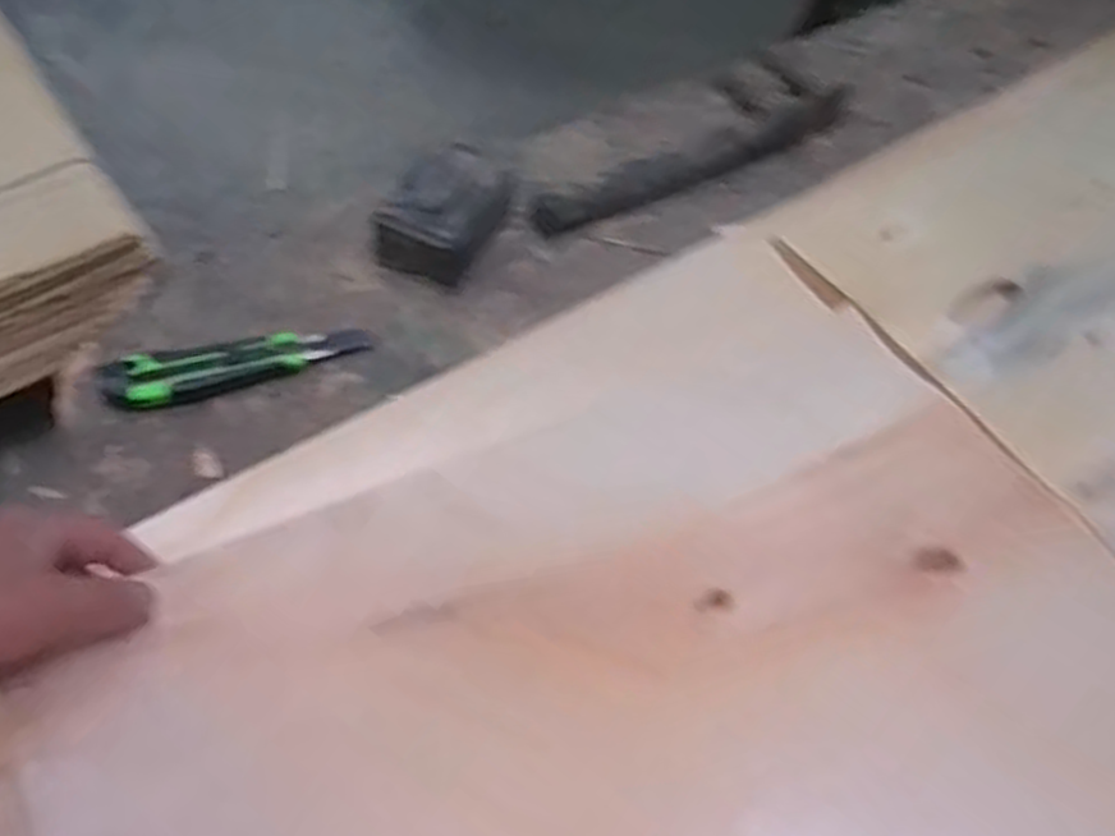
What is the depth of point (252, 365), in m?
0.736
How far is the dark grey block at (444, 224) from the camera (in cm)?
81.1
